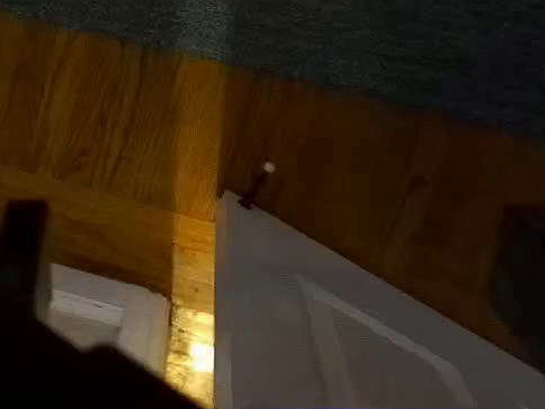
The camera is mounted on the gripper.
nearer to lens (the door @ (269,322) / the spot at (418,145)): The door @ (269,322).
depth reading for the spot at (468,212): 1.47 m.
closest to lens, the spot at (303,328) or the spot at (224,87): The spot at (303,328).
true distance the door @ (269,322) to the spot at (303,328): 0.06 m.
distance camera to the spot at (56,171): 1.39 m.
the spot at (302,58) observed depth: 1.37 m.
